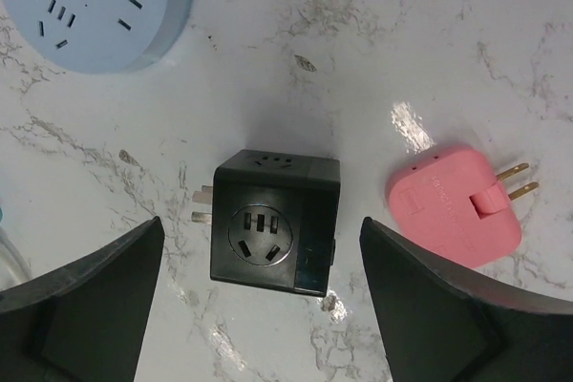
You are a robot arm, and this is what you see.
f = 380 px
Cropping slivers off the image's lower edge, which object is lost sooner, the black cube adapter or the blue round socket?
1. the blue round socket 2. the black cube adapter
2
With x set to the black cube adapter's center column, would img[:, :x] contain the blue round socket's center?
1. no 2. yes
2
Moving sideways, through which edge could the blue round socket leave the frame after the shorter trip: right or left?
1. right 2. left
2
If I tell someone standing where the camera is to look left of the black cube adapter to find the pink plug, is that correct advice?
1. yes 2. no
2
